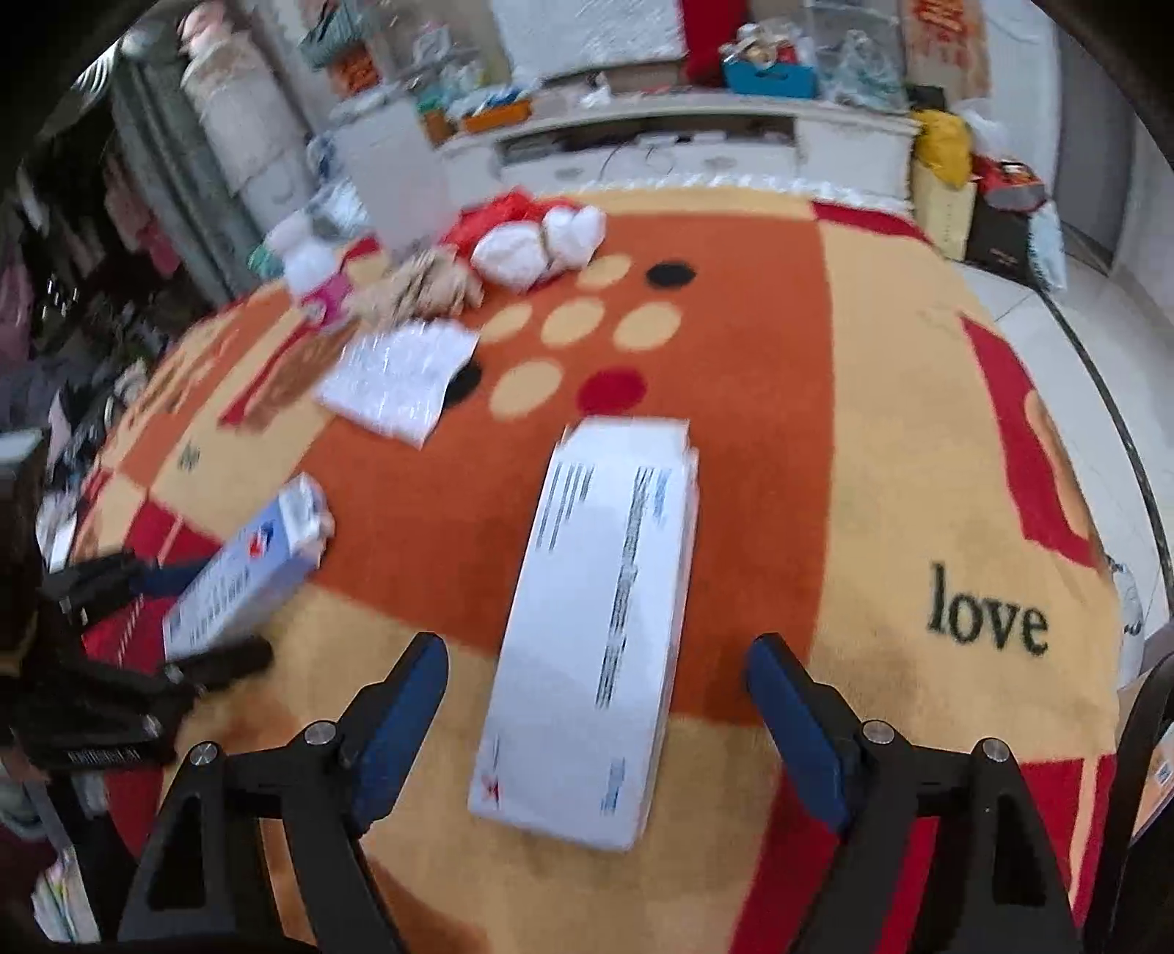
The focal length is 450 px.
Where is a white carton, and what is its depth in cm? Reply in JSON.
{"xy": [569, 753], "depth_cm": 10.4}
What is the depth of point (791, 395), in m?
0.16
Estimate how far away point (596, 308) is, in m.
0.22
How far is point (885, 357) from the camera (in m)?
0.17
